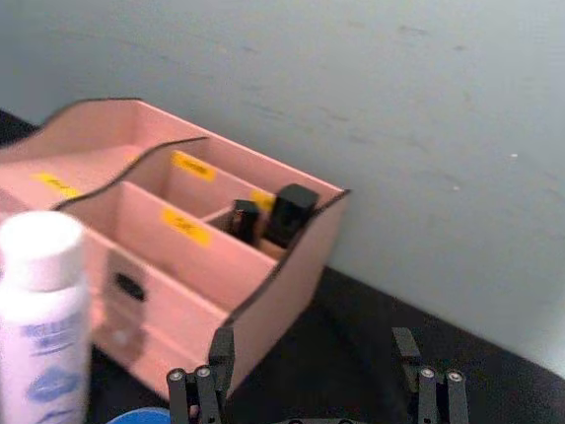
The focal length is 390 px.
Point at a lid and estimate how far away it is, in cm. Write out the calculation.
Position in the image: (38, 242)
Opposite edges: (39, 211), (39, 290)
Size in pixels = 290 − 211 = 79 px
Actual size ≈ 3.9 cm
Depth = focal length × actual size / size in pixels = 390 × 3.9 / 79 = 19.3 cm
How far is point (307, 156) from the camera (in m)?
0.475
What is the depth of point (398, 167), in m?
0.437
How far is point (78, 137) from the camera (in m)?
0.402
